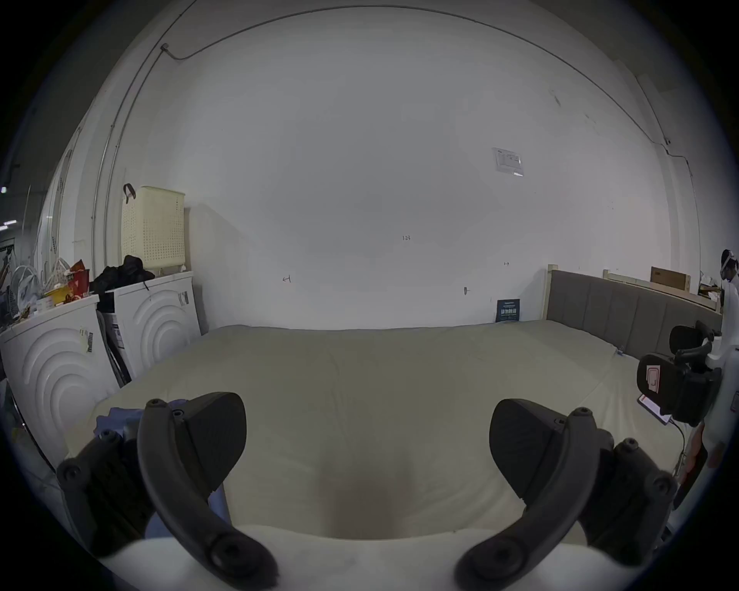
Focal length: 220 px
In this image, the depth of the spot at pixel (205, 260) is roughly 109.3 centimeters.
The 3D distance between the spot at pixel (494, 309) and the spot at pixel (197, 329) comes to 175.7 centimeters.
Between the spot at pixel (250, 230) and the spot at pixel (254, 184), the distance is 26.9 centimeters.
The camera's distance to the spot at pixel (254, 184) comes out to 101.5 centimeters.
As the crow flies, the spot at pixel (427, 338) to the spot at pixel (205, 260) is 135.2 centimeters.
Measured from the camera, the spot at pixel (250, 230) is 106.5 centimeters away.
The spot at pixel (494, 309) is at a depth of 114.7 centimeters.
